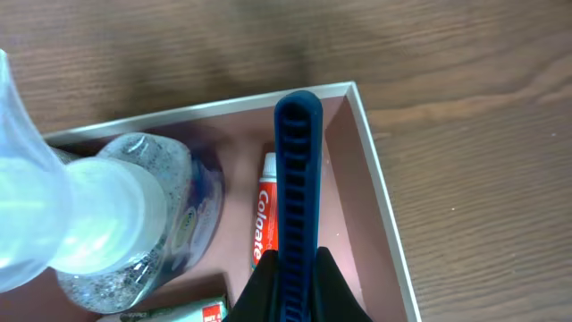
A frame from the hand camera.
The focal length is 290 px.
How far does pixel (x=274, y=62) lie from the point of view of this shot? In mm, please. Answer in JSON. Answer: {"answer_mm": 250}
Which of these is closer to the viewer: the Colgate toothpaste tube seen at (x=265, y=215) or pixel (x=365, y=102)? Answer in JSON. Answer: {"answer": "Colgate toothpaste tube seen at (x=265, y=215)"}
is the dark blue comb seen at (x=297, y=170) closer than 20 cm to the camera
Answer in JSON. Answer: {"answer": true}
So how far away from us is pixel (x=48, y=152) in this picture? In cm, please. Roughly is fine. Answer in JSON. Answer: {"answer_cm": 7}
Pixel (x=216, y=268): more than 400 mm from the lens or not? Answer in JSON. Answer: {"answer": false}
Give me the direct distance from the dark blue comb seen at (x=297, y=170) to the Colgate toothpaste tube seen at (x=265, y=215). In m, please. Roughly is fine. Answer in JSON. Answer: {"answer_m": 0.14}
